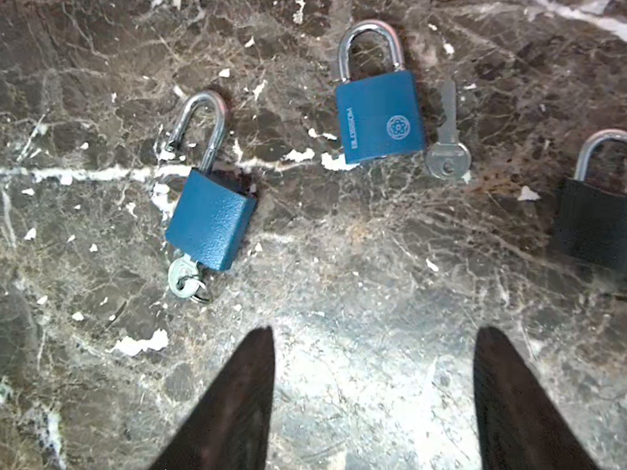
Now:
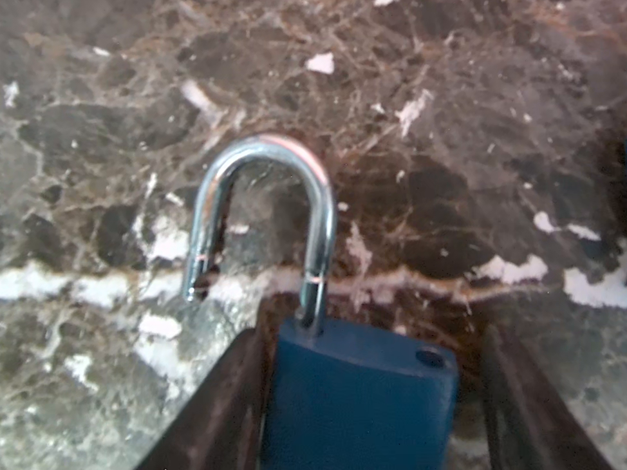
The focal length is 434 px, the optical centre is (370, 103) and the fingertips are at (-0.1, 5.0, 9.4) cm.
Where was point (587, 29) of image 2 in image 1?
[329, 47]
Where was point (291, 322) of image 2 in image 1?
[199, 168]
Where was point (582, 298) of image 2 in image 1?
[329, 166]
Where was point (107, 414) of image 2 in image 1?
[139, 228]
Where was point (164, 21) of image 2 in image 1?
[168, 62]
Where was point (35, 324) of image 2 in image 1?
[116, 190]
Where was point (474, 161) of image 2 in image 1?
[283, 108]
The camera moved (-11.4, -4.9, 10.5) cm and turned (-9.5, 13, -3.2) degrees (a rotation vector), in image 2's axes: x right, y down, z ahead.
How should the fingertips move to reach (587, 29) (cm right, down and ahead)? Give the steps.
Match in image 1: (329, 47)
Lens distortion: small
With the camera's turn undone = (329, 47) rotated by (9.5, -13, 3.2) degrees = (228, -39)
Parallax in x = 228 - 587 = -359 px
Pixels from centre = 228 - 370 = -142 px
Depth = (focal length * move right - pixels from centre * move ahead) / parallax = (434 * (-11.4) - (-142) * 10.5) / (-359) = (-4947.6 - (-1491)) / (-359) = -3456.6 / (-359) = 9.6 cm
Right of the camera = (x - centre x) * depth / focal length = (587 - 370) * 9.6 / 434 = 4.8 cm
Down from the camera = (y - centre y) * depth / focal length = (29 - 103) * 9.6 / 434 = -1.6 cm
From the fingertips = (right, down, depth) - fingertips = (4.8, -1.6, 9.6) - (-0.1, 5.0, 9.4) = (4.9, -6.6, 0.2) cm
Between the fingers? no
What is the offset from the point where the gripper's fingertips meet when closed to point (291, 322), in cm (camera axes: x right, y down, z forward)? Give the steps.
Match in image 1: (199, 168)
Lens distortion: small
With the camera's turn undone = (199, 168) rotated by (9.5, -13, 3.2) degrees = (72, 85)
Parallax in y = 85 - 322 = -237 px
Pixels from centre = 85 - 103 = -18 px
Depth = (focal length * move down - pixels from centre * move ahead) / parallax = (434 * (-4.9) - (-18) * 10.5) / (-237) = (-2126.6 - (-189)) / (-237) = -1937.6 / (-237) = 8.2 cm
Right of the camera ≈ -1.5 cm
Down from the camera ≈ 3.9 cm
From the fingertips = (right, down, depth) - fingertips = (-1.5, 3.9, 8.2) - (-0.1, 5.0, 9.4) = (-1.4, -1.1, -1.2) cm
Between the fingers? maybe
